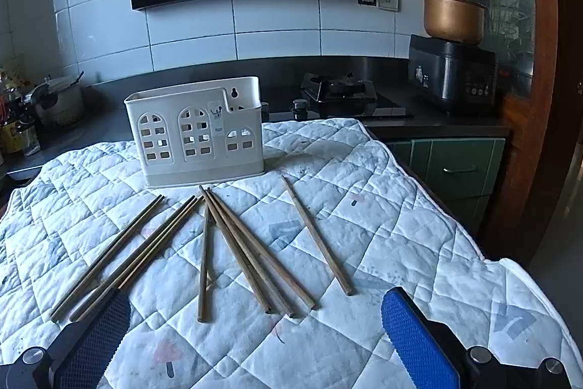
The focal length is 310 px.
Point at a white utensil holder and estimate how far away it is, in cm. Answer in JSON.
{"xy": [193, 132], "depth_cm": 42.8}
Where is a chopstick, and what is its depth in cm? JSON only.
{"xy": [121, 239], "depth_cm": 35.6}
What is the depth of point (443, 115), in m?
0.795
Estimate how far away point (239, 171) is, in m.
0.471
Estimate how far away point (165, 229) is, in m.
0.369
